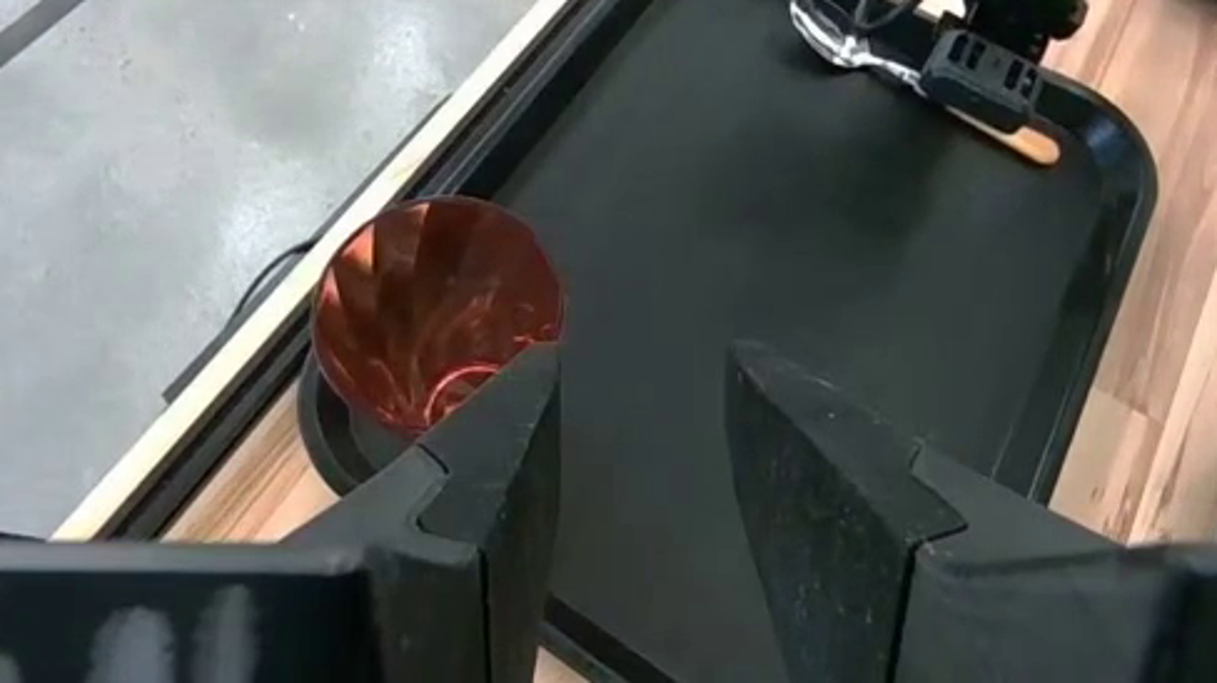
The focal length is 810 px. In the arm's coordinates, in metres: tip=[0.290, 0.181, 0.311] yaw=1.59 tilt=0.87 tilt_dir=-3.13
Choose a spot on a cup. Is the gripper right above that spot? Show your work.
Cup: at (440, 312)
Where the gripper would land: (604, 613)
Offset right in the picture ~ -0.071 m
Offset up in the picture ~ 0.108 m
Picture right, in the arm's axes = (cos(yaw), sin(yaw)) = (cos(1.59), sin(1.59)) = (-0.019, 1.000)
Picture up, in the arm's axes = (-sin(yaw), cos(yaw)) = (-1.000, -0.019)
Move = offset right * picture right + offset up * picture up = -0.071 * (-0.019, 1.000) + 0.108 * (-1.000, -0.019) = (-0.107, -0.073) m
New position = tip + move = (0.290, 0.181) + (-0.107, -0.073) = (0.183, 0.108) m
Length of the move = sqrt((-0.107)**2 + (-0.073)**2) = 0.130 m
Lined up (within 0.02 m)? 0.130 >= 0.02, so no
